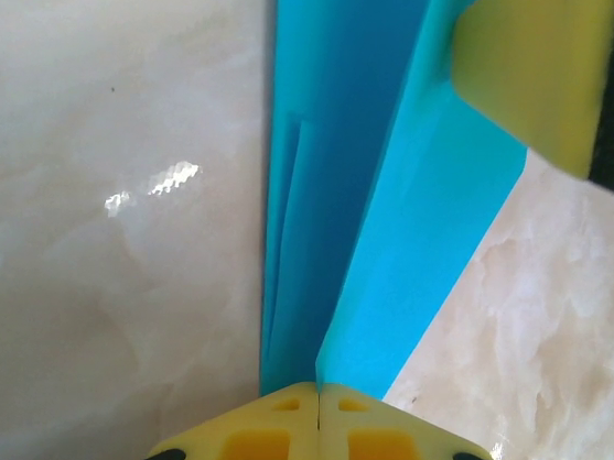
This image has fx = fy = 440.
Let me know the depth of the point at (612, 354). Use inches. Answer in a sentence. Along the camera's viewing axis, the point at (612, 354) is 7.4 in out.
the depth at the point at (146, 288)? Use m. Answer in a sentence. From the viewpoint of this photo, the point at (146, 288) is 0.077 m away.
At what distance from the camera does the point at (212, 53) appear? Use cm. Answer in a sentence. The camera is separated from the point at (212, 53) by 8.2 cm.
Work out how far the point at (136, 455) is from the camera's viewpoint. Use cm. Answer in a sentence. The z-distance from the camera to the point at (136, 455) is 7.6 cm.
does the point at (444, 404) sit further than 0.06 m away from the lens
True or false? True
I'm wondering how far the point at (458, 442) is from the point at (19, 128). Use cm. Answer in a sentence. The Euclidean distance from the point at (19, 128) to the point at (458, 442) measures 8.2 cm.
